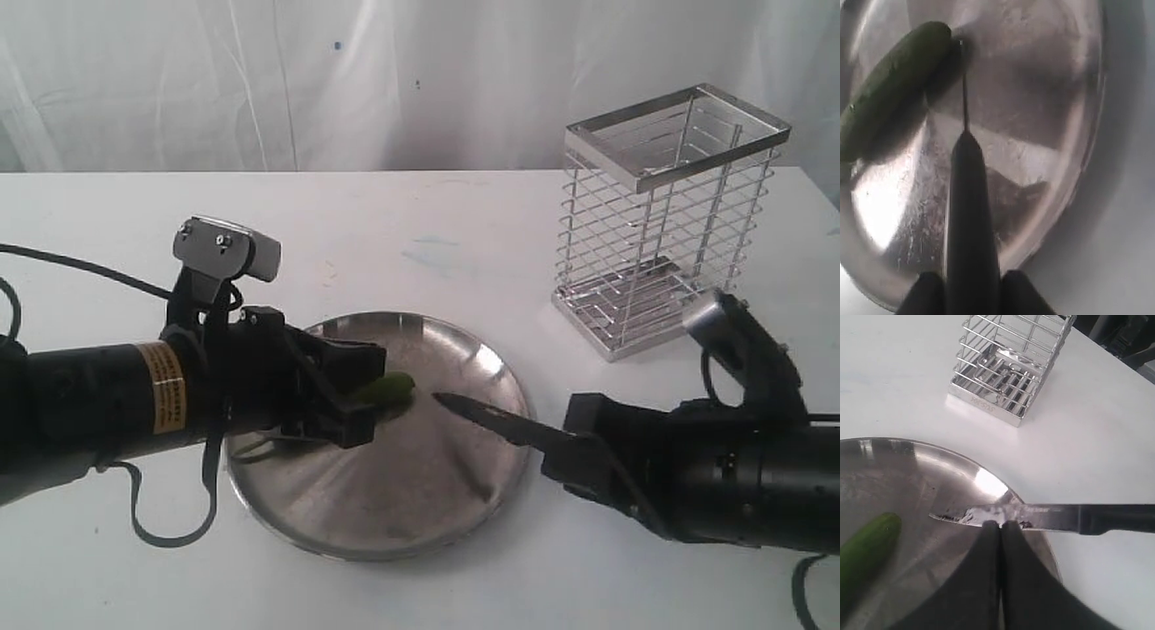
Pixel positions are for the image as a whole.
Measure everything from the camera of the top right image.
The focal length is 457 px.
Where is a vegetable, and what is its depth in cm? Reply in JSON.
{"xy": [888, 88], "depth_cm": 30.3}
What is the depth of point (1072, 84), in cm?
23.3
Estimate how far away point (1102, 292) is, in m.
0.216
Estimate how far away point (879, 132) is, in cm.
33.4
